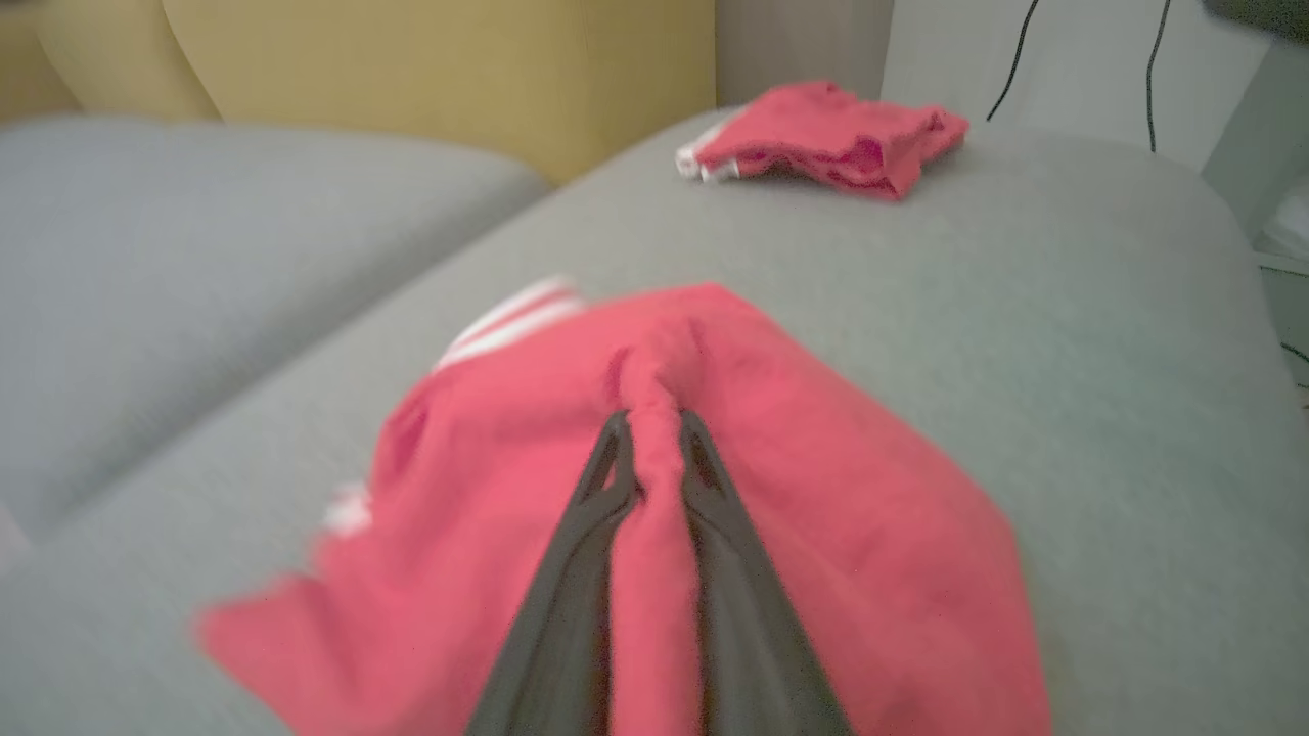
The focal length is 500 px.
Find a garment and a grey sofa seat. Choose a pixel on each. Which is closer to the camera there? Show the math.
Garment: at (861, 144), depth ≈ 31.4 cm
Grey sofa seat: at (207, 238), depth ≈ 44.8 cm
Compare the depths: 31.4 < 44.8
Closer to the camera: garment
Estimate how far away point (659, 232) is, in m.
0.319
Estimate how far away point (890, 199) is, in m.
0.330
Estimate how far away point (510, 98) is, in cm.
61.1
